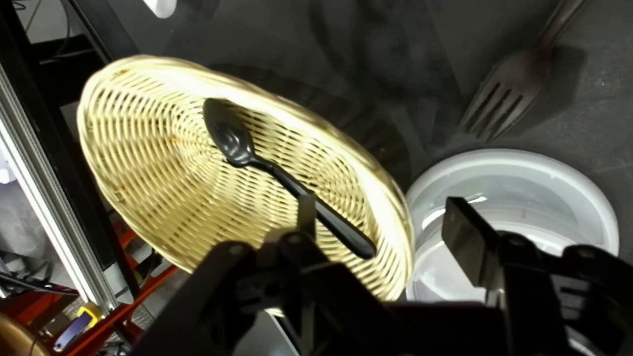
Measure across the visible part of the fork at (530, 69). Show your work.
Actual size ≈ 2.0 cm
Endpoints: (508, 55), (546, 79)
Size in the image = √((546 − 508)² + (79 − 55)²) = 45 px
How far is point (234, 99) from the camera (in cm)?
20.2
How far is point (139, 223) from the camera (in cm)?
28.0
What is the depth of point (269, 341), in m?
1.927
